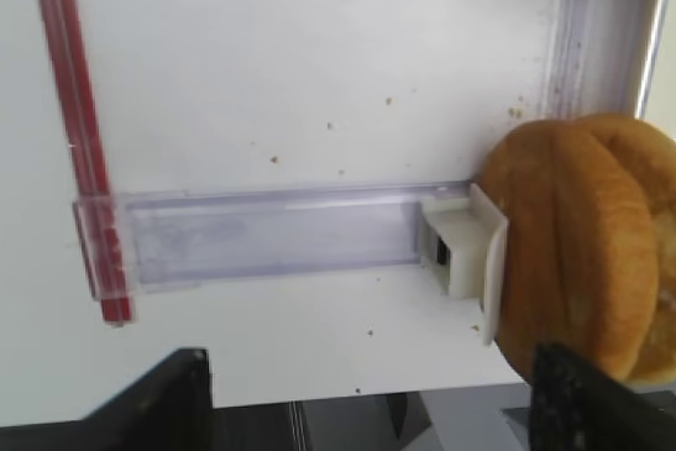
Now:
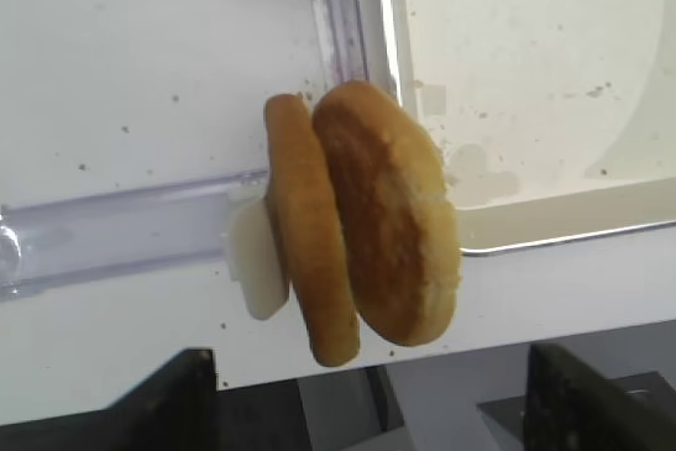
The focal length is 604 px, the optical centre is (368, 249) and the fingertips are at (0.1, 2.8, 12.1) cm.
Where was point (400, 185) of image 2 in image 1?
out of view
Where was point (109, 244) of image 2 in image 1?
[282, 242]
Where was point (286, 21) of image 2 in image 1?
[518, 34]
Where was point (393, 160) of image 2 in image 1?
out of view
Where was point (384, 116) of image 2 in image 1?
out of view
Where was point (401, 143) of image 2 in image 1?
out of view
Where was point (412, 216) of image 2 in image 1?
out of view
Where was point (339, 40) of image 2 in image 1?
[565, 61]
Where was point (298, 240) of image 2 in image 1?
[619, 285]
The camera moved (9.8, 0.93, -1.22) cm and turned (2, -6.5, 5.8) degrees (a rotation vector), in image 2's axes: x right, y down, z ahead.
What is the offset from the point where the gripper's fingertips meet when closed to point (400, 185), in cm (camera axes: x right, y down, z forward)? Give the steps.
Same point in image 1: out of view, so can't triangulate
Depth: about 16.5 cm
Right of the camera = (x - centre x) * depth / focal length = (400 - 368) * 16.5 / 604 = 0.9 cm
Down from the camera = (y - centre y) * depth / focal length = (185 - 249) * 16.5 / 604 = -1.7 cm
From the fingertips = (right, down, depth) - fingertips = (0.9, -1.7, 16.5) - (0.1, 2.8, 12.1) = (0.8, -4.5, 4.4) cm
Is that point where the fingertips would close? no
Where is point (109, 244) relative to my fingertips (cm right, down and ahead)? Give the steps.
Same point in image 1: (282, 242)
Lens distortion: small
Without the rotation = (282, 242) rotated by (-2, 6.5, -5.8) degrees = (352, 268)
Shift in x = 352 - 109 = 243 px
Pixels from centre = 352 - 368 = -16 px
Depth = (focal length * move right - pixels from centre * move ahead) / shift = (604 * 9.8 - (-16) * (-1.22)) / 243 = (5919.2 - 19.52) / 243 = 5899.68 / 243 = 24.3 cm
Right of the camera = (x - centre x) * depth / focal length = (109 - 368) * 24.3 / 604 = -10.4 cm
Down from the camera = (y - centre y) * depth / focal length = (244 - 249) * 24.3 / 604 = -0.2 cm
From the fingertips = (right, down, depth) - fingertips = (-10.4, -0.2, 24.3) - (0.1, 2.8, 12.1) = (-10.5, -3.0, 12.2) cm
Is that point where the fingertips would close? no
